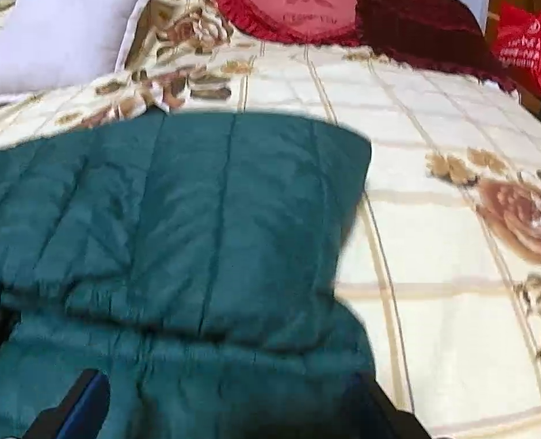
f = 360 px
Q: Locate the jacket with one point.
A: (136,231)
Q: State how much farther from the camera the spot at (347,83) is than the spot at (22,359). Use a full sentence.
A: Relative to the spot at (22,359), the spot at (347,83) is further back by 34.9 centimeters.
